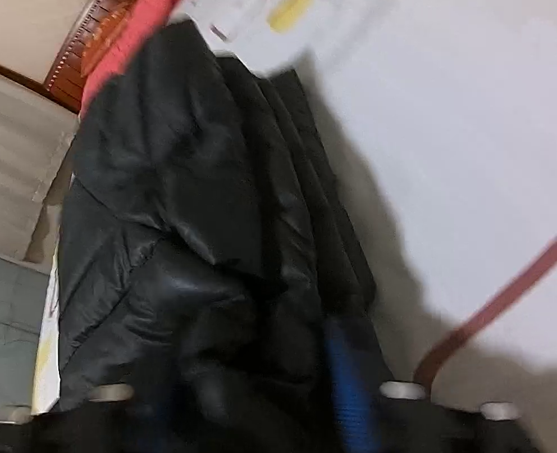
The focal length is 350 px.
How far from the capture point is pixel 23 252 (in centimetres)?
207.3

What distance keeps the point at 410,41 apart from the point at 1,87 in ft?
6.600

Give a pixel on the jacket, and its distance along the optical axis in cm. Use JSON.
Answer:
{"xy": [208, 222], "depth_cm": 11.1}

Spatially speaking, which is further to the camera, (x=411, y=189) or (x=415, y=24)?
(x=415, y=24)

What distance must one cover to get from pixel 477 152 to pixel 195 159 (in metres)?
0.121

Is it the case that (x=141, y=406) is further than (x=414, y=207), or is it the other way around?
(x=414, y=207)

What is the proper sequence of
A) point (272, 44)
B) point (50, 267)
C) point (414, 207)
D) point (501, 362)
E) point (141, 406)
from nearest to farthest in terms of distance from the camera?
point (141, 406) → point (501, 362) → point (414, 207) → point (272, 44) → point (50, 267)

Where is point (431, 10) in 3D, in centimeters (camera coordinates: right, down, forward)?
(10.2, -14.1, 17.7)

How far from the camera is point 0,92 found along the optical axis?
1.314m

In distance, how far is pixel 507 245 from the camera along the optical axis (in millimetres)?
113

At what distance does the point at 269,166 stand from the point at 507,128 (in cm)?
10.9

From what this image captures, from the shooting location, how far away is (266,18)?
0.367 metres

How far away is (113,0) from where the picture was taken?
51.79 inches

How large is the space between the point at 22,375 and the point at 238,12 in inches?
92.71

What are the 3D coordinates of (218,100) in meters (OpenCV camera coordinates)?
(-0.025, -0.054, 0.138)

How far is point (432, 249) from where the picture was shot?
13.7cm

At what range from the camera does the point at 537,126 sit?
0.113 m

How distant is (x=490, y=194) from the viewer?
124mm
